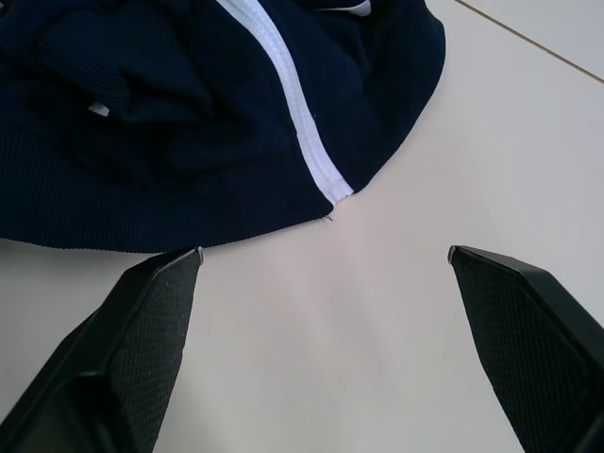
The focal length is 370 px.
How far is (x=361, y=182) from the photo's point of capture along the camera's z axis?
0.191 meters

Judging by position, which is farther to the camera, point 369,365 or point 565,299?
point 369,365

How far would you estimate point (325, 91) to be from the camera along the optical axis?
7.25 inches

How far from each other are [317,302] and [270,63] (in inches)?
4.11

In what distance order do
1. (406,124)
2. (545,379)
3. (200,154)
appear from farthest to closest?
(406,124) → (200,154) → (545,379)

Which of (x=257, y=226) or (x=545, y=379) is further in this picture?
(x=257, y=226)

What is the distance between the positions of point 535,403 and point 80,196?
0.448 ft

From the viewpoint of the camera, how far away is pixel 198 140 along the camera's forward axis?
0.484 feet

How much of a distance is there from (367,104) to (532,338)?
15.7cm

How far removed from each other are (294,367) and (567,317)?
0.374ft

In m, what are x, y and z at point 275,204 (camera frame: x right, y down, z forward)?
(-0.010, -0.010, 0.165)

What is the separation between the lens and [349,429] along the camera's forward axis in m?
0.151

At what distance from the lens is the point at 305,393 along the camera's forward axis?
0.154 metres

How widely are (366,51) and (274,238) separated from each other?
4.64 inches

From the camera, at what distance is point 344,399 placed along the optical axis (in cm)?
15.5

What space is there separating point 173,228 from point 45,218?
0.136ft

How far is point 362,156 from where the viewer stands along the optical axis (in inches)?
7.53

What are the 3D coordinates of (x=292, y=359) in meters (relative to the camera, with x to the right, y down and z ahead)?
(-0.002, 0.056, 0.158)

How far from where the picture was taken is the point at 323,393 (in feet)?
0.509

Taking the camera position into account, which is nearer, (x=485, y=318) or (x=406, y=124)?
(x=485, y=318)

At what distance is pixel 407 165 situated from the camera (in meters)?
0.215

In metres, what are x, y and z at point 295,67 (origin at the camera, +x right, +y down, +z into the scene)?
(-0.001, -0.072, 0.169)

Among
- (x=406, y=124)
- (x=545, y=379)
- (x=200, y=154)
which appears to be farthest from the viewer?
(x=406, y=124)
